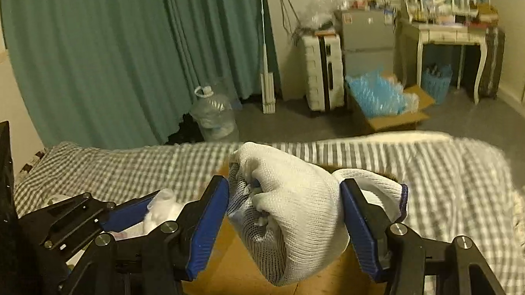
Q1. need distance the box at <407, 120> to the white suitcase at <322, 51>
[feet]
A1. Between the box at <407, 120> and the white suitcase at <322, 51>, the distance is 2.4 ft.

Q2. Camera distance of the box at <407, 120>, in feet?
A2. From the lens, the box at <407, 120> is about 4.3 ft away.

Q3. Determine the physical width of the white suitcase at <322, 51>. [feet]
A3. Side to side, the width of the white suitcase at <322, 51> is about 0.9 ft.

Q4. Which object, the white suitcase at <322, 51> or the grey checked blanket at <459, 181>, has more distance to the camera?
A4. In terms of distance to the camera, between the white suitcase at <322, 51> and the grey checked blanket at <459, 181> the larger belongs to the white suitcase.

